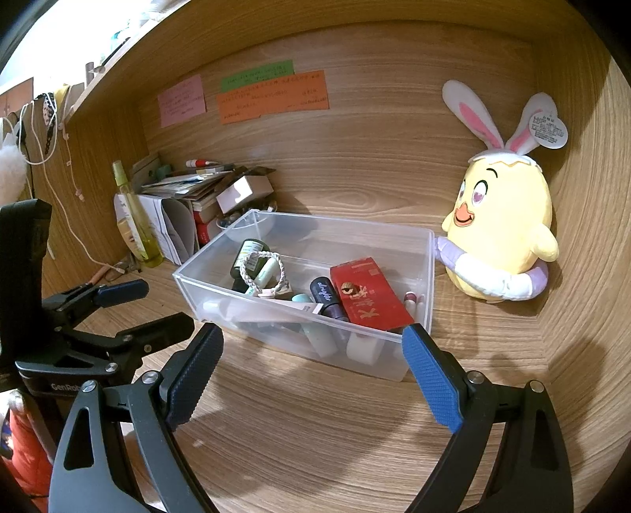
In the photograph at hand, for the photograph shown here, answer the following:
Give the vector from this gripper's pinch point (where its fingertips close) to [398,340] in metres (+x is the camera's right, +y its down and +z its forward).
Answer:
(0.061, 0.018, 0.028)

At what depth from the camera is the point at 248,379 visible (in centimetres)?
21.8

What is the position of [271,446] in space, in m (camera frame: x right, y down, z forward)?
(-0.033, 0.154, 0.160)

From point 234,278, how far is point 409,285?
0.738ft

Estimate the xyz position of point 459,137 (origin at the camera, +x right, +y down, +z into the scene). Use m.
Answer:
(0.209, -0.176, 0.264)

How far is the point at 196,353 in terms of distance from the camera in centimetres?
8.0

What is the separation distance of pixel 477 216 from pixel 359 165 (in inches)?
7.96

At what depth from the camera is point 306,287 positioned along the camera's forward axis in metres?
0.32

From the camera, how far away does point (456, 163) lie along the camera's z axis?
28.8 cm

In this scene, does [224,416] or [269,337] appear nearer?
[224,416]

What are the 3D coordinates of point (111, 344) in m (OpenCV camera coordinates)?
(-0.101, 0.042, 0.088)

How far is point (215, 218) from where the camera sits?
40.7 centimetres

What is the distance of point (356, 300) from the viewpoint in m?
0.25

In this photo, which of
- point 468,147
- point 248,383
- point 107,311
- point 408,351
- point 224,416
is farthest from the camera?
point 107,311

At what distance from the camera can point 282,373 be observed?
222mm

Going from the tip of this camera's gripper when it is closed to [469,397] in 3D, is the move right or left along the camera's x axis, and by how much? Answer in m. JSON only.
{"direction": "right", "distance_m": 0.050}

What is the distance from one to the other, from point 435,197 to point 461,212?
10.6cm

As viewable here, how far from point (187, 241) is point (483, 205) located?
1.437 feet

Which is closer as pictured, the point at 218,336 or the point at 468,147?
the point at 218,336

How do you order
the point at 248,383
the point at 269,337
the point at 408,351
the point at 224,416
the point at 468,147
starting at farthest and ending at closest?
the point at 468,147, the point at 269,337, the point at 248,383, the point at 224,416, the point at 408,351

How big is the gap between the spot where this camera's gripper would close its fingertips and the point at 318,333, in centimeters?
6.5

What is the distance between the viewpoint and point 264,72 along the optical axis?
299 millimetres

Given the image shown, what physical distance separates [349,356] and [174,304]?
0.27 m

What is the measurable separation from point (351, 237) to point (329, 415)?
21.1cm

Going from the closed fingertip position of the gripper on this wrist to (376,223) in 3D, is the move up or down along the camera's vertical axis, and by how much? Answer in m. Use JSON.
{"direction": "up", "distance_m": 0.083}

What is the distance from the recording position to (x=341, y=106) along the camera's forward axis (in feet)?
1.00

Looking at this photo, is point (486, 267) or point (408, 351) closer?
point (408, 351)
